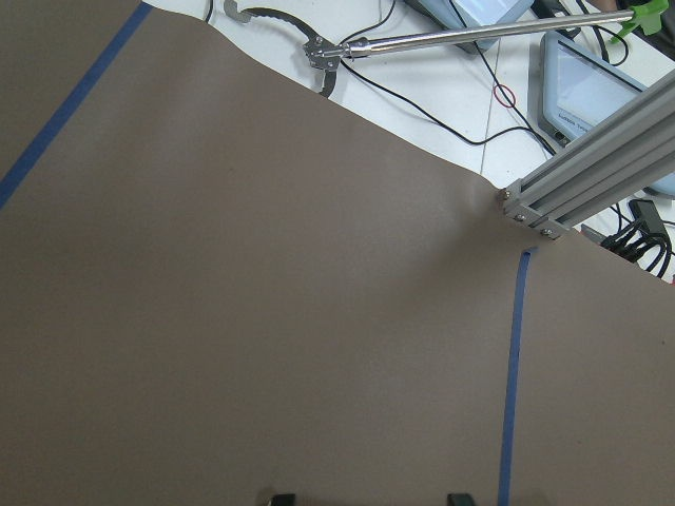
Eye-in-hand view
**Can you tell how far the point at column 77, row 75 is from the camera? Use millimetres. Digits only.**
360

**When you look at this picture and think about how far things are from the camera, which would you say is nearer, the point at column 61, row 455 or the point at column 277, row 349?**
point at column 61, row 455

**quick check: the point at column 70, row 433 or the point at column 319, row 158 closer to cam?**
point at column 70, row 433

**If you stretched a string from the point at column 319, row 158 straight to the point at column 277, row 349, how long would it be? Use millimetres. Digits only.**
170

